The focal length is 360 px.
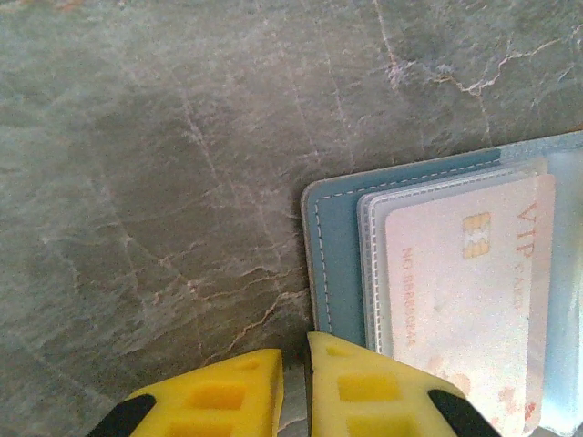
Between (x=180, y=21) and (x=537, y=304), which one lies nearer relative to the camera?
(x=180, y=21)

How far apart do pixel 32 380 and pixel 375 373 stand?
71 millimetres

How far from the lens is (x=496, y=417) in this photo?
11.0 cm

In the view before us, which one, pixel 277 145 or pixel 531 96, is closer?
pixel 277 145

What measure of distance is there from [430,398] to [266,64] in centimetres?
7.2

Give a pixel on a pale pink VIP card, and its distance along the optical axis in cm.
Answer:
(465,300), 9.4 cm

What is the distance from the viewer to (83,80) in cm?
6.7

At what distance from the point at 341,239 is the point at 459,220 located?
0.099ft

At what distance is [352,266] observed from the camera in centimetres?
8.9

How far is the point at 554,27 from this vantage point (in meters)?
0.101

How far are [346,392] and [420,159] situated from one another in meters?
0.061

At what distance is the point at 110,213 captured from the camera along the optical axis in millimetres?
73

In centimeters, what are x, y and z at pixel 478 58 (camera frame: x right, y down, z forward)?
(5.1, -4.3, 9.5)

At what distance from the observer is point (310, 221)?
84 mm

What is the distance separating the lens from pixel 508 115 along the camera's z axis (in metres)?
0.102

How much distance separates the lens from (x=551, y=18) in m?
0.100

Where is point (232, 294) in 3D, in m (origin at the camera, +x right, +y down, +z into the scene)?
(-0.013, 0.018, 0.086)
